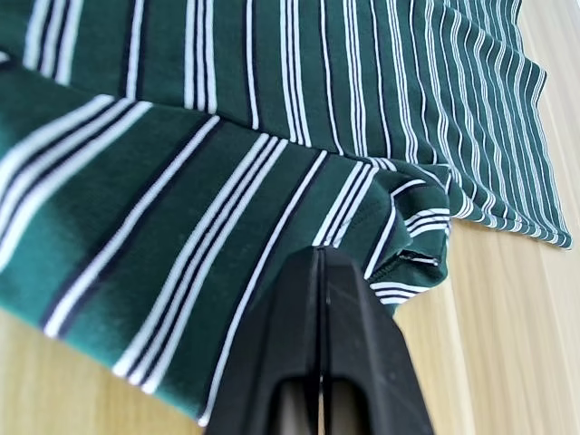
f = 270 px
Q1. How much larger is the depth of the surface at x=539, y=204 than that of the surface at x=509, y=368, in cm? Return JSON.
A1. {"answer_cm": 8.7}

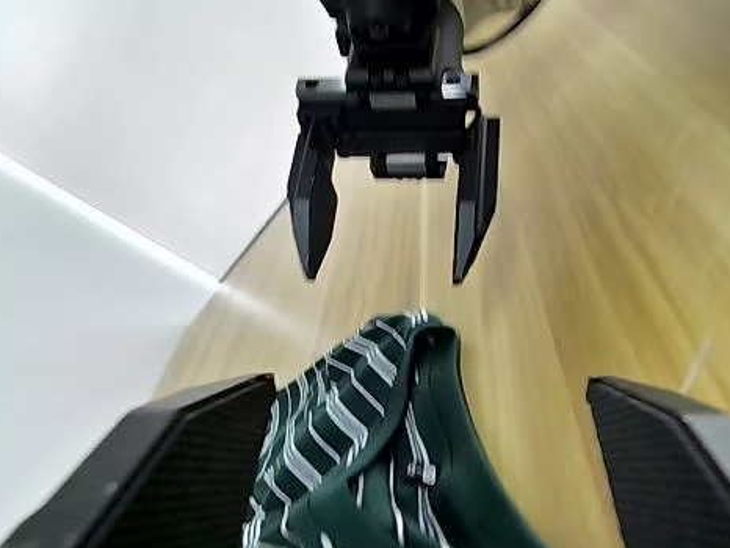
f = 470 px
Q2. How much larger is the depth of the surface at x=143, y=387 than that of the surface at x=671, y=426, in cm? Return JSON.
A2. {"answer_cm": 76.9}

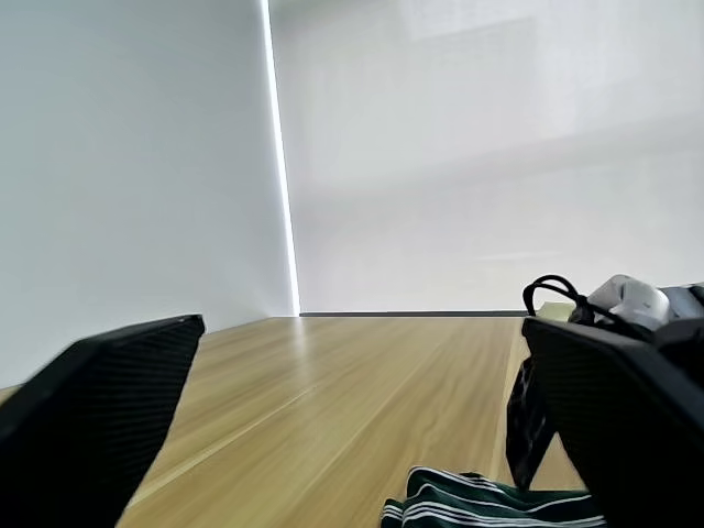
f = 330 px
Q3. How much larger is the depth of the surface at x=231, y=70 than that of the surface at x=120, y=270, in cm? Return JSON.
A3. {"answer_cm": 17.8}

